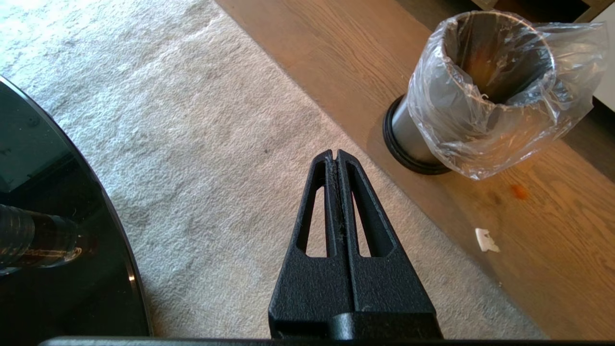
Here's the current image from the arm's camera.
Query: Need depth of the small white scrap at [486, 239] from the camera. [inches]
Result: 29.4 in
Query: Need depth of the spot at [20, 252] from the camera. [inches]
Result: 10.5 in
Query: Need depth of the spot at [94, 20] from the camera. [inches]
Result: 35.5 in
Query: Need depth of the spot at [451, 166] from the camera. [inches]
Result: 22.7 in
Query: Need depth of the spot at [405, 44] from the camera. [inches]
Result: 36.4 in
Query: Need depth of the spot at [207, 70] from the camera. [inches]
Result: 34.0 in
